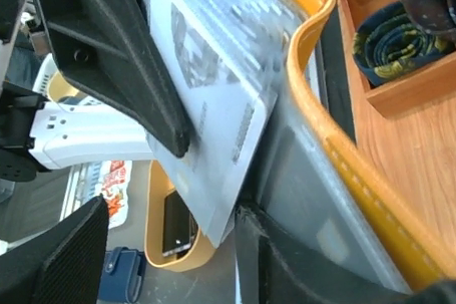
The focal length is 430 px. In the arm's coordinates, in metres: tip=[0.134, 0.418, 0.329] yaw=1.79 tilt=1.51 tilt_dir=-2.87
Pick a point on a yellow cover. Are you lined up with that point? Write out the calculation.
Yellow cover: pixel (425, 262)
Where the gripper would land if lowered vertically: (195, 219)
Error right in the image ≈ 0.073 m
Error up in the image ≈ -0.039 m
Image right, in the arm's axes = (cos(yaw), sin(yaw)) = (cos(1.79), sin(1.79)) = (-0.217, 0.976)
Image up, in the arm's axes = (-sin(yaw), cos(yaw)) = (-0.976, -0.217)
Move = error right · image right + error up · image up = 0.073 · (-0.217, 0.976) + (-0.039) · (-0.976, -0.217) = (0.022, 0.080) m
Goal = tip + move = (0.134, 0.418) + (0.022, 0.080) = (0.156, 0.498) m
Length of the move = √(0.022² + 0.080²) = 0.083 m
Lined up (within 0.02 m)? 0.083 ≥ 0.02, so no
